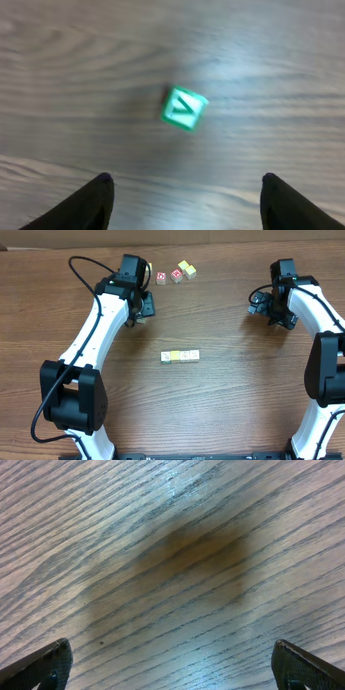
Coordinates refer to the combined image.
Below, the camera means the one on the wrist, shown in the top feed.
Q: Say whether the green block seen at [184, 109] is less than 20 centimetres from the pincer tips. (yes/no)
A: yes
